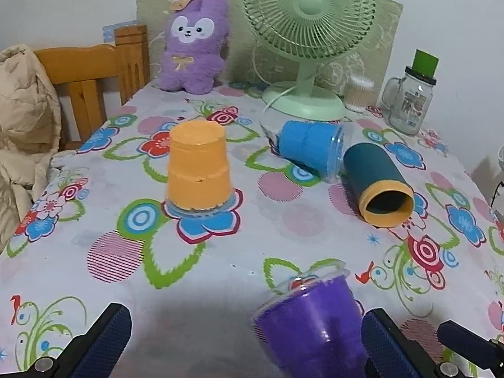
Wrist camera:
If this scene were split into depth-ordered layers for compositing, would the layer for the orange cup @ (199, 181) sit below the layer for the purple cup @ (309, 328)?

yes

In this photo, which way should my eyes move to go from the purple cup @ (309, 328) to the orange cup @ (199, 181), left or right?

left

If the image were spun a whole turn in its own plane, would the orange cup @ (199, 181) lie to the right or left of the purple cup @ (309, 328)?

left

If the two objects were actually the same size, which would look bigger in the image, the purple cup @ (309, 328) or the blue cup @ (314, 144)?

the purple cup

